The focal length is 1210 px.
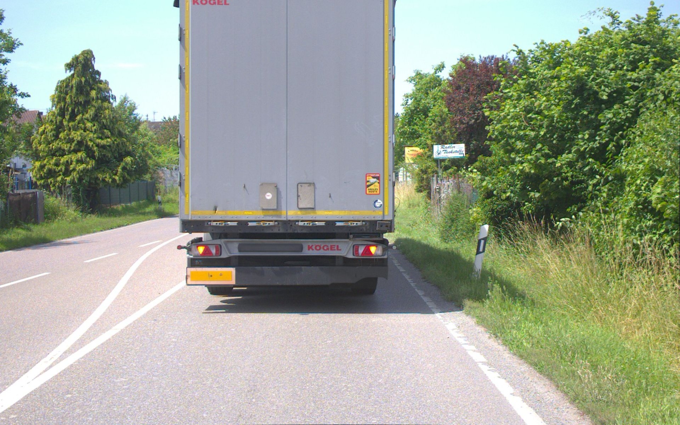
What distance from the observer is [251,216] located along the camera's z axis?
45.9 feet

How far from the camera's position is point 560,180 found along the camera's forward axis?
2247 centimetres

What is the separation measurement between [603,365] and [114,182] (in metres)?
46.5

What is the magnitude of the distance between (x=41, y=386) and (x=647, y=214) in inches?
363

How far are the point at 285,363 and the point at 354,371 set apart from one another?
2.39 feet

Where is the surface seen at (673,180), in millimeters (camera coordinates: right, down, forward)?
(4217, -348, 15237)

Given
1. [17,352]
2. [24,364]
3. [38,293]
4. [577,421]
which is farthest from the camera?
[38,293]

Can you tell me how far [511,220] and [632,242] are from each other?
867 cm

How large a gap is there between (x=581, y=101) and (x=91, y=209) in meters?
37.1

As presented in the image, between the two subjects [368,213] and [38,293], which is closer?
[368,213]

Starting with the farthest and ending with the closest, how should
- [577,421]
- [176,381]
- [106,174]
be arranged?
[106,174] > [176,381] > [577,421]

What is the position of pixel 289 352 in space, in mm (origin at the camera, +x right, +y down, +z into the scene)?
(-446, 1320, 11191)

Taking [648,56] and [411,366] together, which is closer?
[411,366]

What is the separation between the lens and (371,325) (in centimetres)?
1356

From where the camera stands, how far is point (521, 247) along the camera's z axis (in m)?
22.7

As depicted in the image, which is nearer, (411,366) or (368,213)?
(411,366)

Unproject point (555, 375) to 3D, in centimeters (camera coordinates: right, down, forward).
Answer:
(169, 129, 941)

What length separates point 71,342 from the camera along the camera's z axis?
11.8m

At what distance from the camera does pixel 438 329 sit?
1303cm

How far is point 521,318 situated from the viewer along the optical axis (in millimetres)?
12717

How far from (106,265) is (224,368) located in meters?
13.4

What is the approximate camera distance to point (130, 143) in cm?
5571

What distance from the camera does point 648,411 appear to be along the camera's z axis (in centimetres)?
756
